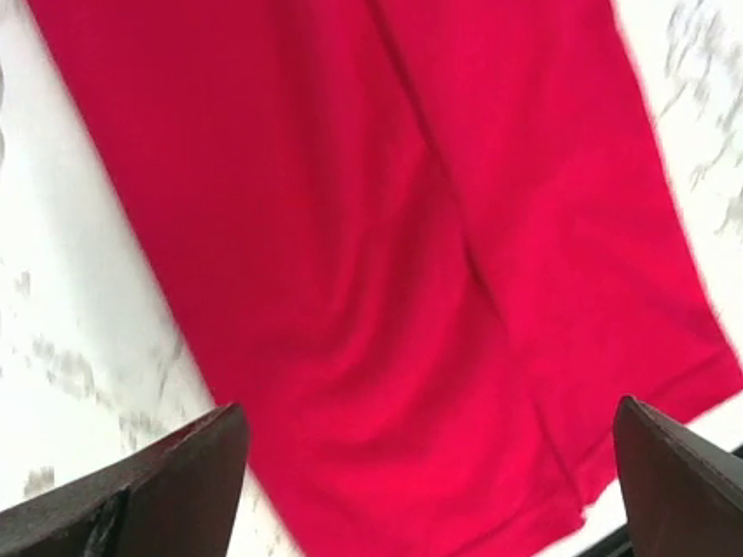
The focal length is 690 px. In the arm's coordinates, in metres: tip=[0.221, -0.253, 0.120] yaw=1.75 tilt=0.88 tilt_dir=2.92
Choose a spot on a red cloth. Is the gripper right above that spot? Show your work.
Red cloth: at (368, 124)
Going straight down, the gripper lands at: (299, 363)
Error right in the picture ≈ 0.025 m
Error up in the picture ≈ 0.085 m
Picture right, in the arm's axes = (cos(yaw), sin(yaw)) = (cos(1.75), sin(1.75)) = (-0.178, 0.984)
Picture up, in the arm's axes = (-sin(yaw), cos(yaw)) = (-0.984, -0.178)
Move = error right × picture right + error up × picture up = 0.025 × (-0.178, 0.984) + 0.085 × (-0.984, -0.178) = (-0.088, 0.009) m
Goal = tip + move = (0.221, -0.253) + (-0.088, 0.009) = (0.133, -0.244) m
Length of the move = √((-0.088)² + 0.009²) = 0.088 m
Lined up (within 0.02 m)? 0.088 ≥ 0.02, so no
